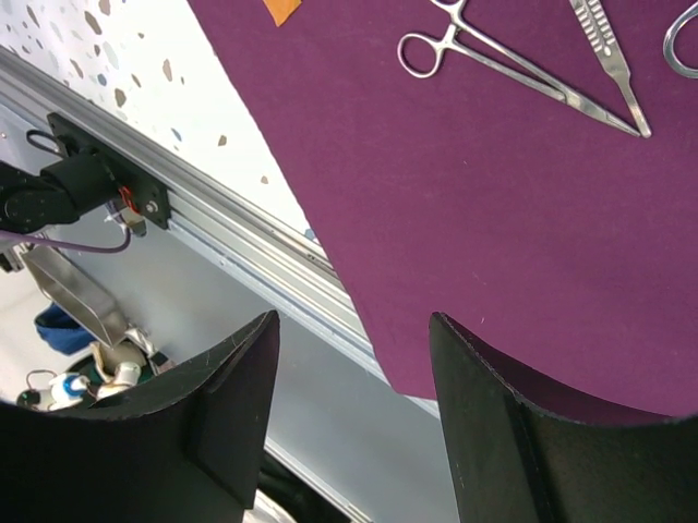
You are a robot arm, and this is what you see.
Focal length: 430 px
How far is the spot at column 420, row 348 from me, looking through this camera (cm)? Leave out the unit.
37.8
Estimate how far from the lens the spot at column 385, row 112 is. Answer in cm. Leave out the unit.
26.4
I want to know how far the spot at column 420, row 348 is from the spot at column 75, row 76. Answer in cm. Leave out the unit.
45.4
